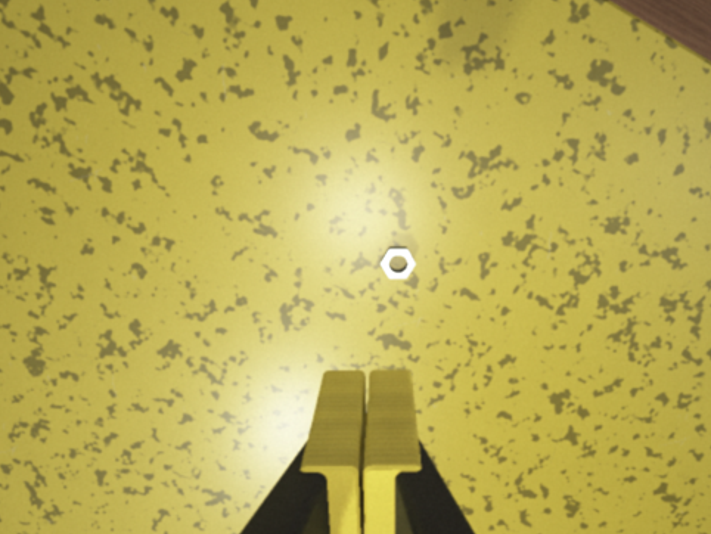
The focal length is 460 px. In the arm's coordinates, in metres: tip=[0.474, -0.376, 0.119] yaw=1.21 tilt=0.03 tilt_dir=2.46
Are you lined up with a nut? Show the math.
Nut: pixel (404, 269)
Spot straight below the gripper: (373, 280)
Error right in the picture ≈ 0.014 m
Error up in the picture ≈ 0.006 m
Picture right, in the arm's axes = (cos(yaw), sin(yaw)) = (cos(1.21), sin(1.21)) = (0.353, 0.936)
Picture up, in the arm's axes = (-sin(yaw), cos(yaw)) = (-0.936, 0.353)
Move = error right × picture right + error up × picture up = 0.014 × (0.353, 0.936) + 0.006 × (-0.936, 0.353) = (-0.001, 0.015) m
Goal = tip + move = (0.474, -0.376) + (-0.001, 0.015) = (0.473, -0.361) m
Distance to move = √((-0.001)² + 0.015²) = 0.015 m
Lined up (within 0.02 m)? 0.015 < 0.02, so yes
